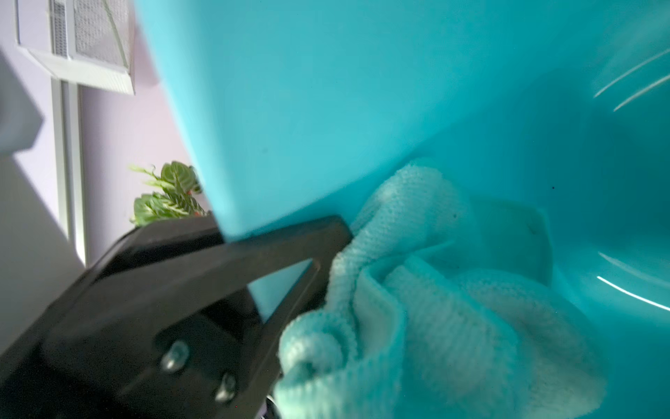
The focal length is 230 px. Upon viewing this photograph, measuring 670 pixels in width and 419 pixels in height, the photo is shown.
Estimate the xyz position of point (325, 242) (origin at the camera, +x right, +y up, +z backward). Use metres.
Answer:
(-0.003, -0.012, -0.079)

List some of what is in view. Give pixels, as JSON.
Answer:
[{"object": "cloth", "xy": [417, 325]}]

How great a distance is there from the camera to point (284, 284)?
8.2 centimetres

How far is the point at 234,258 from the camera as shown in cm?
6.4

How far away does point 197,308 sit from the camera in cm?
6.3

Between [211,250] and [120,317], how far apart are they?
0.077 ft

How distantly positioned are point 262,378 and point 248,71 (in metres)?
0.085

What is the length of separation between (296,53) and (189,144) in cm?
3.0

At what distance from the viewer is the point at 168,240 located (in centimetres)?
7.8

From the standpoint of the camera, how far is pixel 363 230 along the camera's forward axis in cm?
8.4

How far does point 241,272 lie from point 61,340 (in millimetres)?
36

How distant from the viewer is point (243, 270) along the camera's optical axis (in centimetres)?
6.6

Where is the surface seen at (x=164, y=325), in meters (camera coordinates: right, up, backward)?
(-0.042, -0.027, -0.057)

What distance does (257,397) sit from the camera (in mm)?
78

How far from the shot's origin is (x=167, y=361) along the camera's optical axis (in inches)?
2.31
